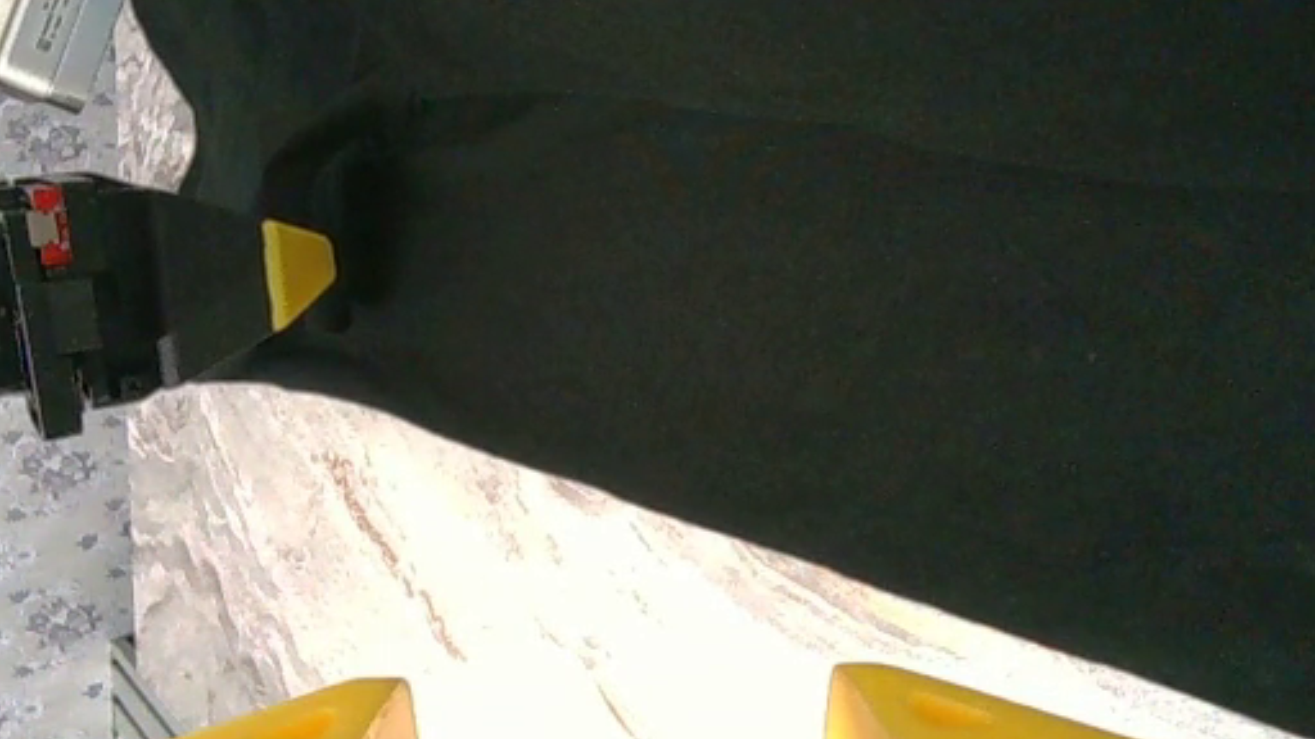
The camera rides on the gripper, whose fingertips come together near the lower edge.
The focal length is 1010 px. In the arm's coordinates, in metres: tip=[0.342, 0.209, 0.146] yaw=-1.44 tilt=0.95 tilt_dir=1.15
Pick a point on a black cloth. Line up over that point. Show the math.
Black cloth: pixel (859, 144)
Going straight down, the gripper lands at: (1175, 525)
Offset right in the picture: about -0.063 m
Offset up in the picture: about 0.077 m
Picture right, in the arm's axes = (cos(yaw), sin(yaw)) = (cos(-1.44), sin(-1.44)) = (0.130, -0.991)
Picture up, in the arm's axes = (-sin(yaw), cos(yaw)) = (0.991, 0.130)
Move = offset right * picture right + offset up * picture up = -0.063 * (0.130, -0.991) + 0.077 * (0.991, 0.130) = (0.068, 0.072) m
Target = tip + move = (0.342, 0.209) + (0.068, 0.072) = (0.410, 0.281) m
Distance to move = sqrt(0.068^2 + 0.072^2) = 0.099 m
Lined up already (within 0.02 m)? 0.099 >= 0.02, so no
